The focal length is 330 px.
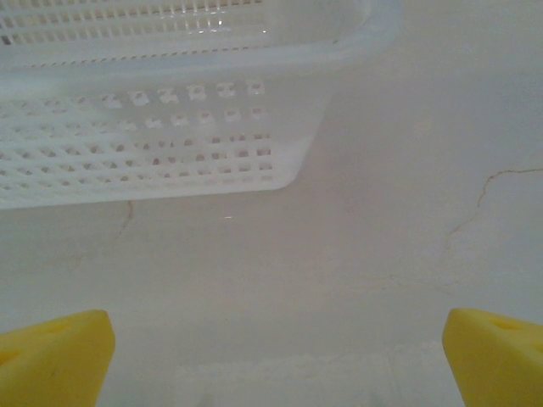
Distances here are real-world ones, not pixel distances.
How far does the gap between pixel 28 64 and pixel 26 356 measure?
326mm

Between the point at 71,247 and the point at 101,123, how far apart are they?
0.10 meters

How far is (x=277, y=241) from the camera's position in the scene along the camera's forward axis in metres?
0.18

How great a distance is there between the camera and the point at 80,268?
179 mm

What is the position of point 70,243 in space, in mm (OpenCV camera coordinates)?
(-115, 23, 189)

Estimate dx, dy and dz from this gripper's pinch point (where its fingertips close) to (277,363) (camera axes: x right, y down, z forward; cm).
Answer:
(0.1, 3.4, 5.0)

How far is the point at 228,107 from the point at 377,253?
108 millimetres

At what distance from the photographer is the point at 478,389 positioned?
8.0 centimetres

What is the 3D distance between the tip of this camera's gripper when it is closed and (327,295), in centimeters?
7.2

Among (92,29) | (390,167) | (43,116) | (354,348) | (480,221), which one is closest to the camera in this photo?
(43,116)

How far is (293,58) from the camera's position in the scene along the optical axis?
0.10 m

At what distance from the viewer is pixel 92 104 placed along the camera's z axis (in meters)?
0.11

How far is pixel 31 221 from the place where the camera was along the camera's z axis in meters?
0.20

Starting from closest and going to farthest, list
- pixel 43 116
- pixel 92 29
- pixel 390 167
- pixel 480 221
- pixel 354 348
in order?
pixel 43 116
pixel 354 348
pixel 480 221
pixel 390 167
pixel 92 29

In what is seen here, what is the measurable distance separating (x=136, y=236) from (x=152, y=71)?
117 mm

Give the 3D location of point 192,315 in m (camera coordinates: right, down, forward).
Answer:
(-0.038, 0.054, 0.159)

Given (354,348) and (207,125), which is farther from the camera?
(354,348)

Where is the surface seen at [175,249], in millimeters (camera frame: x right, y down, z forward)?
(-53, 25, 182)

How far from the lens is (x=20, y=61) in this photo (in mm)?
296

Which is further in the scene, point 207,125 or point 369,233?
point 369,233

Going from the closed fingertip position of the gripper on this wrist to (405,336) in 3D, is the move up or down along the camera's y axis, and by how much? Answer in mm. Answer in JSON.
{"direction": "down", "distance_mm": 24}

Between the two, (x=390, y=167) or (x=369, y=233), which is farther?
(x=390, y=167)

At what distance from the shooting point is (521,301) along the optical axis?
0.15m

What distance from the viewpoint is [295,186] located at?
0.20m

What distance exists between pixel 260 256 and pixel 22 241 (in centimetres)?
14.1

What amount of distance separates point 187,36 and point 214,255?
8.73 inches

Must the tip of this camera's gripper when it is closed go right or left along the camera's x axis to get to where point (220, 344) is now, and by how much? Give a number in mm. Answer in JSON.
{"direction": "left", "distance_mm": 25}
